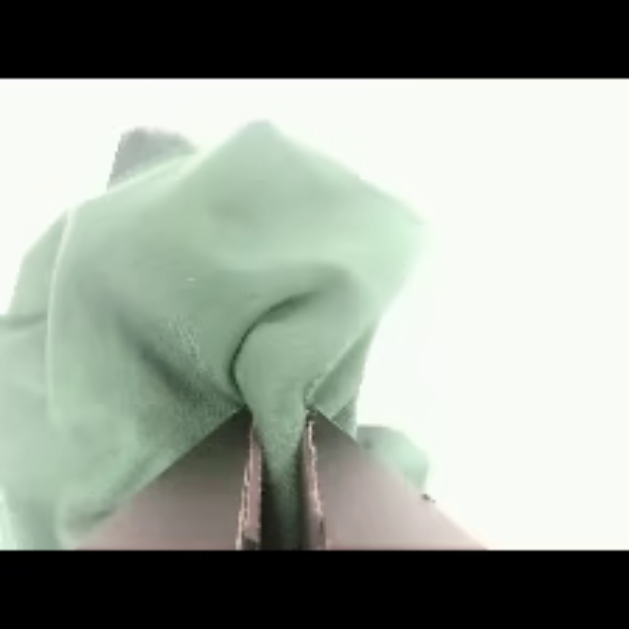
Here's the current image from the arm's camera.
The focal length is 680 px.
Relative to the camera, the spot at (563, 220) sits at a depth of 0.36 metres.
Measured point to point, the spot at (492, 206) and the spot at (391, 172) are 0.06 metres apart.
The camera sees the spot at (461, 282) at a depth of 0.36 metres.
